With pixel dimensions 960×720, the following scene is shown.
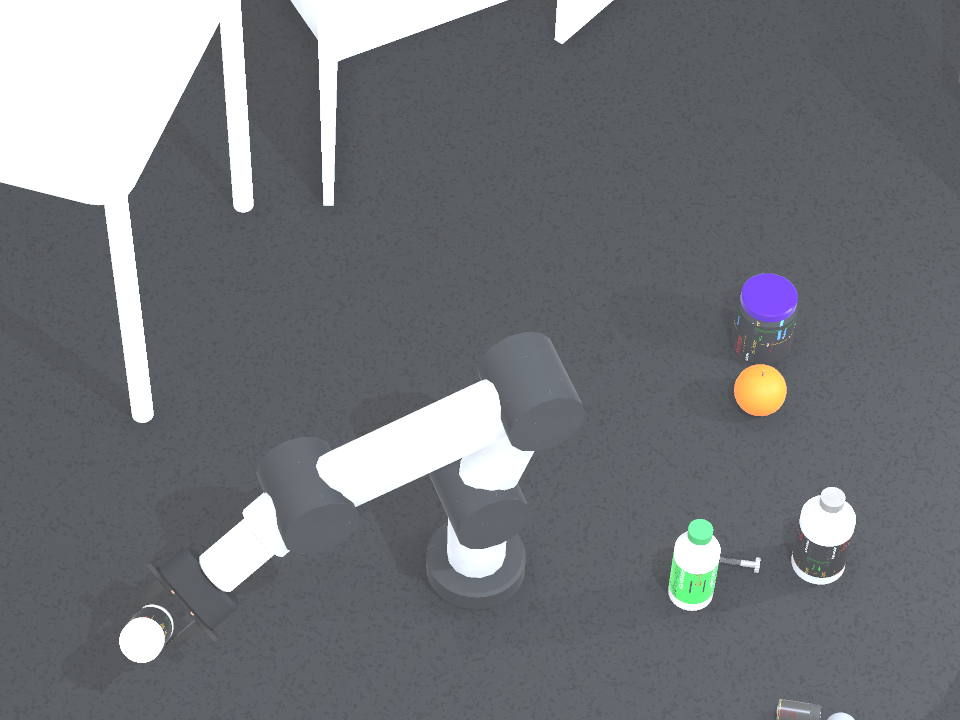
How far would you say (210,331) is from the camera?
137.08 inches

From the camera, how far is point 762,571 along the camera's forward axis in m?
3.269

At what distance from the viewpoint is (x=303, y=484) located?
118.51 inches

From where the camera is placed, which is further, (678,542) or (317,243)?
(317,243)

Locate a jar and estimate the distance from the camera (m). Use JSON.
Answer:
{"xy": [765, 319], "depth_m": 3.395}

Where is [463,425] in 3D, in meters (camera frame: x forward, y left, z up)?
(2.986, 0.019, -0.075)

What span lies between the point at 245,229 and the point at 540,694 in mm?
830

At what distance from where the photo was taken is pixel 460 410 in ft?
9.804

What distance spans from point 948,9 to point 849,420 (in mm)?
795

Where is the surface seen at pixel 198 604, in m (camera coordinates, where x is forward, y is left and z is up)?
(3.068, 0.330, -0.286)

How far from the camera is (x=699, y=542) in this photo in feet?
10.286

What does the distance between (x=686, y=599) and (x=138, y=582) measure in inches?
26.60

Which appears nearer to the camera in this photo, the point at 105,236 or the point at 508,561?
the point at 508,561

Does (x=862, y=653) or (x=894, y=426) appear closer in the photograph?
(x=862, y=653)

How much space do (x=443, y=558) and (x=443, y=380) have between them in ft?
1.002

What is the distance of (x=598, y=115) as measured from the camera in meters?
3.742

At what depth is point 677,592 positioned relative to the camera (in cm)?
321.3

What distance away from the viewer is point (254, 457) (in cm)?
335.7
